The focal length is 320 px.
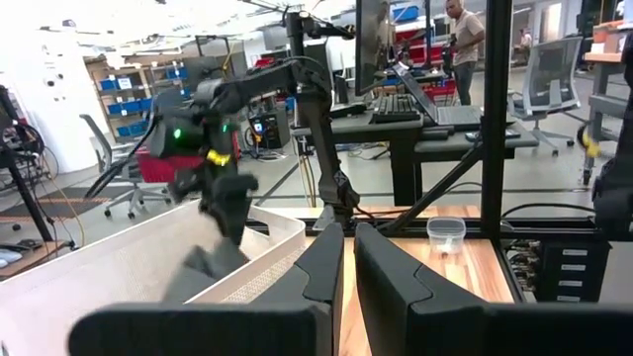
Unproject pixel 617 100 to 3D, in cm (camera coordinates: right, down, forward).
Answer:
(205.5, -55.6, 218.3)

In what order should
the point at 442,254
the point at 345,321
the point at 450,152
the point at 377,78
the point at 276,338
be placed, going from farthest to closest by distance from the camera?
the point at 377,78, the point at 450,152, the point at 442,254, the point at 345,321, the point at 276,338

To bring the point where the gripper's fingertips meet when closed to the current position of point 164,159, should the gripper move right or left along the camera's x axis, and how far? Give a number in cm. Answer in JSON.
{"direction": "left", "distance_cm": 24.0}

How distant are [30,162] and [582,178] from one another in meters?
4.408

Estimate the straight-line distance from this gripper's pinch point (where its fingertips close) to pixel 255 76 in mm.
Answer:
516

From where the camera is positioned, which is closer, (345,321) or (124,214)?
(345,321)

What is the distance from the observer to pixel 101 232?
294.3 centimetres

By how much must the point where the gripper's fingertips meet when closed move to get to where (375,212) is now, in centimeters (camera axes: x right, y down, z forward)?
(15.7, 7.4, 85.0)

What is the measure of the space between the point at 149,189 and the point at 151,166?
2032 mm

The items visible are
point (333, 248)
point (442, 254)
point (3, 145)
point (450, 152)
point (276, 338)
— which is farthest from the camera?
point (3, 145)

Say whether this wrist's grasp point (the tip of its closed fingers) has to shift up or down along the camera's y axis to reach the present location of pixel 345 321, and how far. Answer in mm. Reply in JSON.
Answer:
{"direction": "down", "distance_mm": 240}

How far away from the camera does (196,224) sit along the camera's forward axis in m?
0.634

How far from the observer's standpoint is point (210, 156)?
1.664 feet

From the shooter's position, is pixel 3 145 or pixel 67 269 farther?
pixel 3 145

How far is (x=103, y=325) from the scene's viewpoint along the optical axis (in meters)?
0.035

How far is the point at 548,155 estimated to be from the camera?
3.346 metres

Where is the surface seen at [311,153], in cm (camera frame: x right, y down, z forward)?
(-3.2, -10.5, 124.1)

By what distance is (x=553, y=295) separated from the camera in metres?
0.761

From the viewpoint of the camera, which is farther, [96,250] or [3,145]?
[3,145]

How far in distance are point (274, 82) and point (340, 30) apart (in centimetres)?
80.5

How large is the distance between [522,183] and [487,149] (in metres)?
2.573

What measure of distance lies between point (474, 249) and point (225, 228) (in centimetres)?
56.7

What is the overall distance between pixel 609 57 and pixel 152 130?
2765 mm

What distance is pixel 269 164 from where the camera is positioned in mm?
4504

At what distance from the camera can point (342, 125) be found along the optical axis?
45.11 inches

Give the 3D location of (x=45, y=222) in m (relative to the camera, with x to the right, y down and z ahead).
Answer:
(-2.324, 0.356, 2.680)

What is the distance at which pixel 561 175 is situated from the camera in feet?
9.351
